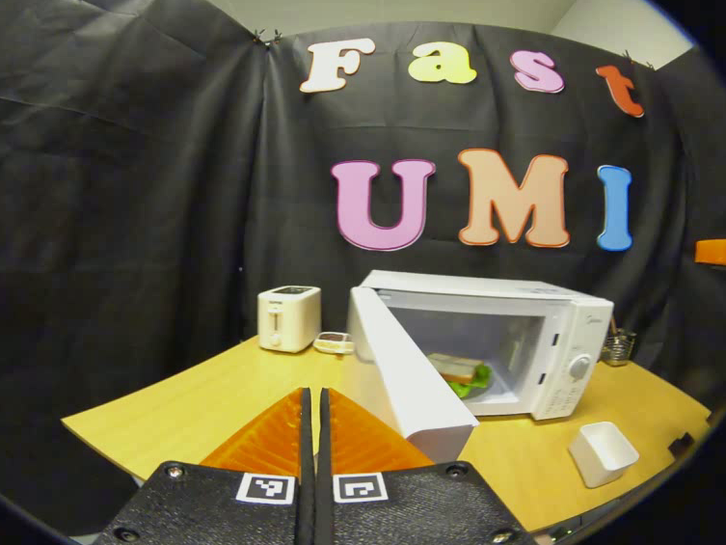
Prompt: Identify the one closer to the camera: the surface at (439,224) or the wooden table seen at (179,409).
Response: wooden table seen at (179,409)

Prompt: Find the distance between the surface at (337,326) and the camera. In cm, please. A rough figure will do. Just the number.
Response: 95

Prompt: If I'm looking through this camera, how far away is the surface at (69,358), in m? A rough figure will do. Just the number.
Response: 0.36

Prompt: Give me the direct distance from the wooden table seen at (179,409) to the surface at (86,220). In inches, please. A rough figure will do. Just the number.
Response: 17

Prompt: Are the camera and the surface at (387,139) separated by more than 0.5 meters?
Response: yes

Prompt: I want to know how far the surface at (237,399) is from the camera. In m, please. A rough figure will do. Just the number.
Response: 0.45

